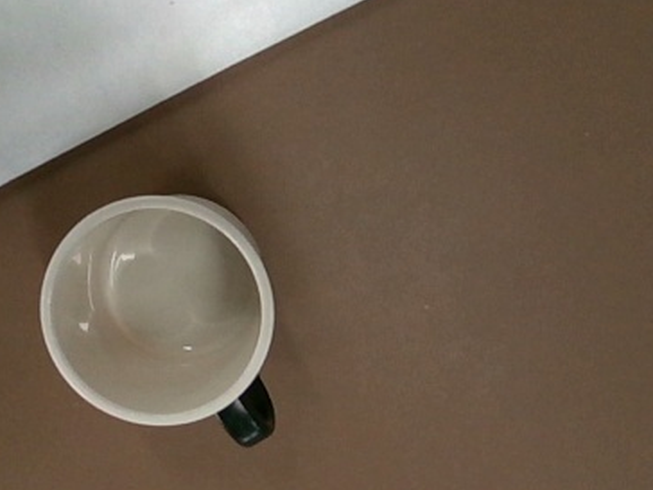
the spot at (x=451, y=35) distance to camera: 0.36 meters.
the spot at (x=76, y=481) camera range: 0.37 meters.
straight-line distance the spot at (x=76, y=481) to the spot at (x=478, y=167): 0.27 meters.
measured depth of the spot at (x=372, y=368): 0.37 meters.
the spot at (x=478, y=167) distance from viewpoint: 0.37 meters.
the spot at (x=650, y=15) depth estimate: 0.36 meters.
